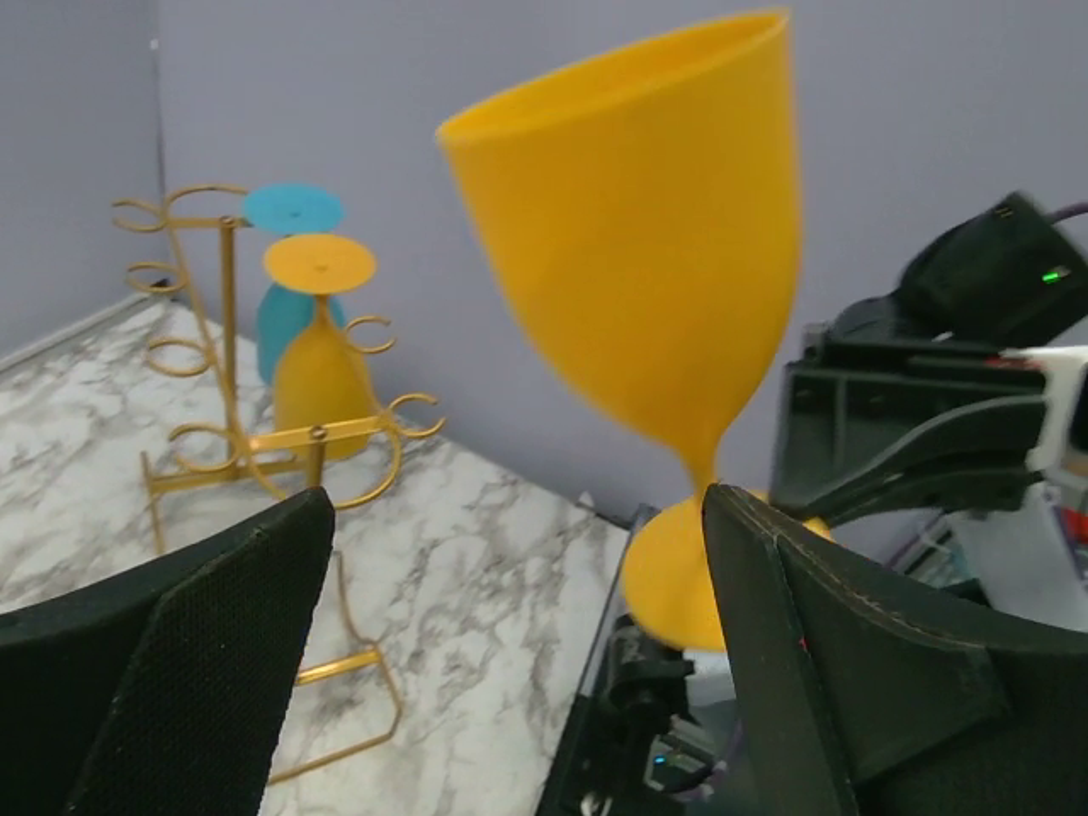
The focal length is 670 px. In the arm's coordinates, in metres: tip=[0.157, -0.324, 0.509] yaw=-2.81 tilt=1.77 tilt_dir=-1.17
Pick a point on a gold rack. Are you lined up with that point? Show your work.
Gold rack: at (259, 442)
Where the gripper would land, going straight down: below the image
Gap right in the image ≈ -0.097 m
Gap up in the image ≈ 0.164 m
Image right, in the arm's axes = (cos(yaw), sin(yaw)) = (cos(-2.81), sin(-2.81)) = (-0.946, -0.326)
Image up, in the arm's axes = (-sin(yaw), cos(yaw)) = (0.326, -0.946)
Move = gap right · image right + gap up · image up = -0.097 · (-0.946, -0.326) + 0.164 · (0.326, -0.946) = (0.145, -0.124) m
Target = tip + move = (0.157, -0.324) + (0.145, -0.124) = (0.302, -0.448) m
Distance to move = √(0.145² + (-0.124)²) = 0.191 m
Lined up (within 0.02 m)? 0.191 ≥ 0.02, so no
